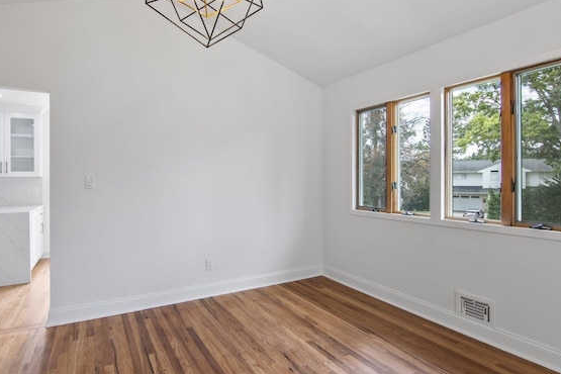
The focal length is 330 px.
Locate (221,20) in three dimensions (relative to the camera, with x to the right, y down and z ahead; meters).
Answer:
(-0.66, -1.86, 3.58)

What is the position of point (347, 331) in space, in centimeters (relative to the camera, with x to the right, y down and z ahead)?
(57, 125, 289)

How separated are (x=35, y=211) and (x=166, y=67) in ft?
9.65

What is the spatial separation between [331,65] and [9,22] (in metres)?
3.18

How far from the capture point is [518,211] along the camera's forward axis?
8.56 feet

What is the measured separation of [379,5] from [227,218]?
8.57ft

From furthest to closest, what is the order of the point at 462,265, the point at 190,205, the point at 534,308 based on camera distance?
the point at 190,205 → the point at 462,265 → the point at 534,308

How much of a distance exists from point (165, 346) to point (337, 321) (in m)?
1.51

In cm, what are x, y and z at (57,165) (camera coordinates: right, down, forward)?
(-206, -20, 293)

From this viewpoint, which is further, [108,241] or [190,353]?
[108,241]

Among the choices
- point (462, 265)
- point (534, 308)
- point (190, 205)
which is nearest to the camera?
point (534, 308)

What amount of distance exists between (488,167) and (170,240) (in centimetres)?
307

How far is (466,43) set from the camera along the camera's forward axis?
2.80 metres

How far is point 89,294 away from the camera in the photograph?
10.1 ft

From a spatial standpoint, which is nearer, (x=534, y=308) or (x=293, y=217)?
(x=534, y=308)

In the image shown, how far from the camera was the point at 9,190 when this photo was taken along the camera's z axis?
15.9 ft

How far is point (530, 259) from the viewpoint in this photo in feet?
8.11

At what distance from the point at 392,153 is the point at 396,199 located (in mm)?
515

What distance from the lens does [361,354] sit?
252 centimetres

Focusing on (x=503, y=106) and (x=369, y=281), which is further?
(x=369, y=281)

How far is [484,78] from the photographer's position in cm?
276

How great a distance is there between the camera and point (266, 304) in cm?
345

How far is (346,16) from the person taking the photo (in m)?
2.99
